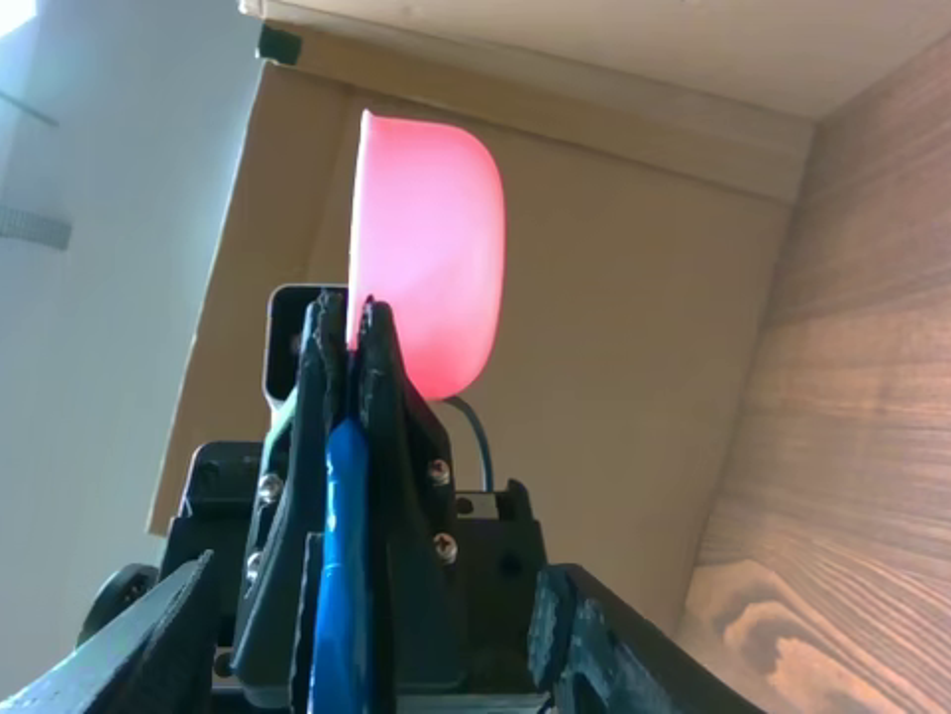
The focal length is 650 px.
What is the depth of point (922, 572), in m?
0.477
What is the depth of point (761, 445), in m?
0.748
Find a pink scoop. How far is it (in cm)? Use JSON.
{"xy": [428, 225], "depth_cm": 13.6}
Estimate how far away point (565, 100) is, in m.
0.849
